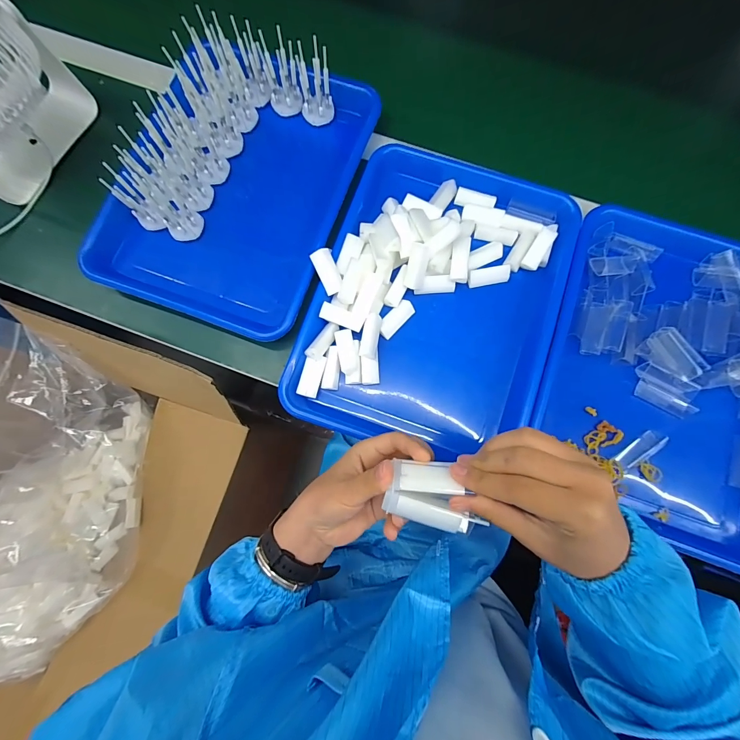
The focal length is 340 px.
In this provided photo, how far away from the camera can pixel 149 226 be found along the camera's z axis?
0.394 m

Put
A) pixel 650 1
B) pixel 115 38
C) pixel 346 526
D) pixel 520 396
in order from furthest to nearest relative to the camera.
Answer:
pixel 650 1
pixel 115 38
pixel 520 396
pixel 346 526

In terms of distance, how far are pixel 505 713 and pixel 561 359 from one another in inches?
11.61

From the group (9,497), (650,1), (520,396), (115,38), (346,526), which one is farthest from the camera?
(650,1)

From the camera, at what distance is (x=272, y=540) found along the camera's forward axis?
0.296 m

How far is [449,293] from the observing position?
0.385 m

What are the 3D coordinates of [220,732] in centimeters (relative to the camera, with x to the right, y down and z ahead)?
(-9.3, 22.5, 21.1)

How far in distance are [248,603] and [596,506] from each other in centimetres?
26.8

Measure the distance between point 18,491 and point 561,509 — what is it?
669mm

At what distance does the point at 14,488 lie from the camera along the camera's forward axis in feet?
1.558

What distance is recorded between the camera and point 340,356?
0.354 meters

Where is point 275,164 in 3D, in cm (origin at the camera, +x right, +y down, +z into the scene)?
(-11.9, -25.9, 42.9)

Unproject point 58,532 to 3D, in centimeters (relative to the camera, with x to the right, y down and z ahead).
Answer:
(-46.8, 24.4, 51.2)

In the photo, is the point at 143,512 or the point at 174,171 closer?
the point at 174,171

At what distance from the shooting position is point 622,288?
372 mm

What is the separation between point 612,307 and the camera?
36.7cm

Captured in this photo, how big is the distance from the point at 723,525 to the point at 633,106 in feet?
3.121

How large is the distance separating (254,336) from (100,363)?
0.302 meters

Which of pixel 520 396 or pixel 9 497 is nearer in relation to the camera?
pixel 520 396

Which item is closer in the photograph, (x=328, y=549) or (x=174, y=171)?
(x=328, y=549)

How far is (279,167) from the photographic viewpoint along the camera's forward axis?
43.1 centimetres

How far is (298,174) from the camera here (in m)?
0.435
